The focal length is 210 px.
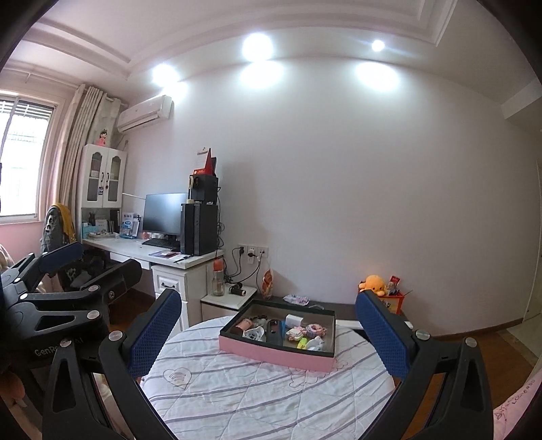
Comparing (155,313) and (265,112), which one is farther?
(265,112)

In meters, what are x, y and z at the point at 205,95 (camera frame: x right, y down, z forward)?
(-0.604, -1.354, 1.695)

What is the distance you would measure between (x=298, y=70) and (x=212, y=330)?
200.9 cm

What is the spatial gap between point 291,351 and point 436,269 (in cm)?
156.0

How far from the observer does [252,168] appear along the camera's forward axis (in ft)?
5.257

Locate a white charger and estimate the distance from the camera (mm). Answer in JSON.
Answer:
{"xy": [292, 320], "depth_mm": 576}

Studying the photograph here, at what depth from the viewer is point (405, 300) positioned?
134.1 cm

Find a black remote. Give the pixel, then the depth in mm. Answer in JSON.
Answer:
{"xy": [273, 332], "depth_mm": 516}

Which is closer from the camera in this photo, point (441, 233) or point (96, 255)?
point (441, 233)

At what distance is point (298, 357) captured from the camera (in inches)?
15.86

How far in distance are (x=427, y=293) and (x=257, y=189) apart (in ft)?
5.400

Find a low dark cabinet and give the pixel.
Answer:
(339, 313)

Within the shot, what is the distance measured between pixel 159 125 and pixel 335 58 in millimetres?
1929

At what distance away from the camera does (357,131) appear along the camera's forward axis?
137.3 centimetres

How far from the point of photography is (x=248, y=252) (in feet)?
5.388

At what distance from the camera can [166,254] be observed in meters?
1.336

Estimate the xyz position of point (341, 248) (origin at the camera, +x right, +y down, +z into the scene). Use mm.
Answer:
(548, 121, 1461)

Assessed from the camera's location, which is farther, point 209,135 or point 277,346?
point 209,135

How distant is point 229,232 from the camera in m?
1.684

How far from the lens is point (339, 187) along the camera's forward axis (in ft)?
4.730

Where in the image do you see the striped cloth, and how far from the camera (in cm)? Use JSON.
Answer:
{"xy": [244, 389], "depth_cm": 32.8}
